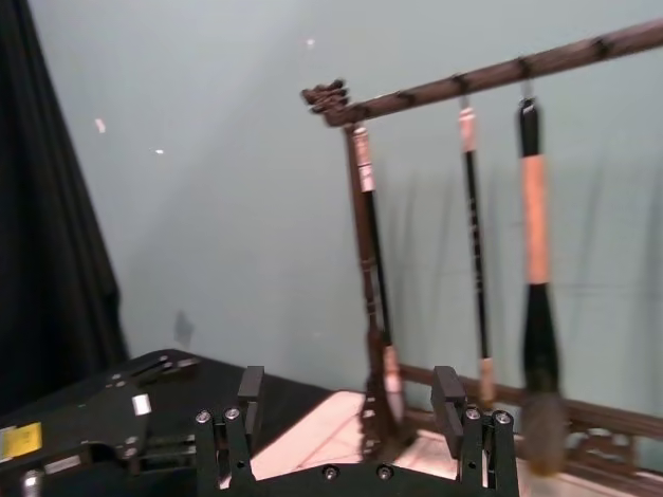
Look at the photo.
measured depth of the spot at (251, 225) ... 24.9 in
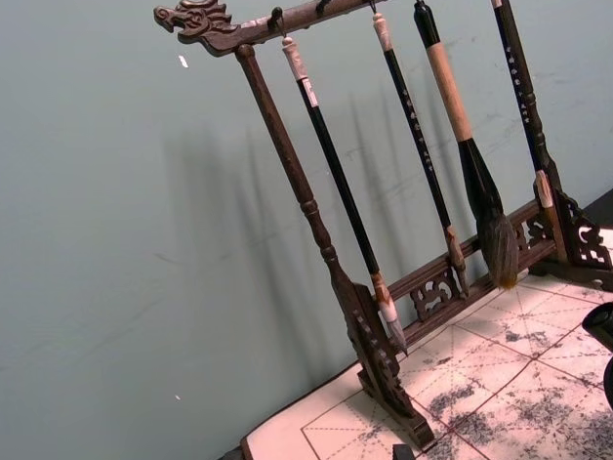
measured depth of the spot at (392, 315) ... 11.0 in
